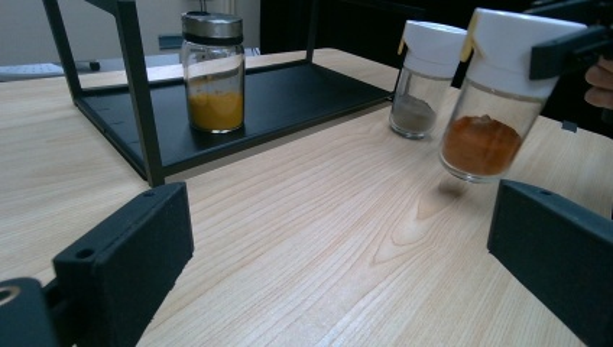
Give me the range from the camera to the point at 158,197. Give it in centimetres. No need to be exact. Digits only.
8
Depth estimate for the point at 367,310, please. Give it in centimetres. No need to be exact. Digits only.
22
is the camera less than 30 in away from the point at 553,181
Yes.
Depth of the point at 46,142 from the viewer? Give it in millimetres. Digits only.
341
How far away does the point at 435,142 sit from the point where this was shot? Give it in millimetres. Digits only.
458
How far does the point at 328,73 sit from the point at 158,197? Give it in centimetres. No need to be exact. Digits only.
62
